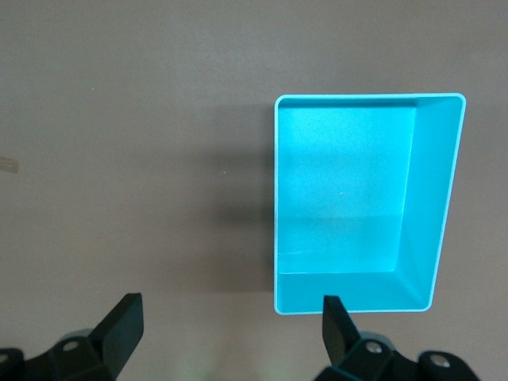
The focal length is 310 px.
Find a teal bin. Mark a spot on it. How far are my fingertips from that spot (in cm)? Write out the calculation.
Where the fingertips would meet: pixel (235, 303), depth ≈ 16.4 cm
Teal bin: pixel (366, 162), depth ≈ 50.2 cm
Ahead = object depth - fingertip depth = 50.2 - 16.4 = 33.8 cm
Right of the fingertips ≈ 19.2 cm
Down from the fingertips ≈ -10.8 cm
Straight-line distance = sqrt(ahead^2 + right^2 + down^2) = sqrt(33.8^2 + 19.2^2 + (-10.8)^2) = 40.3 cm
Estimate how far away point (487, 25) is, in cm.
44.7
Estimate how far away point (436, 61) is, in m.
0.46
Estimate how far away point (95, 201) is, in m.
0.52
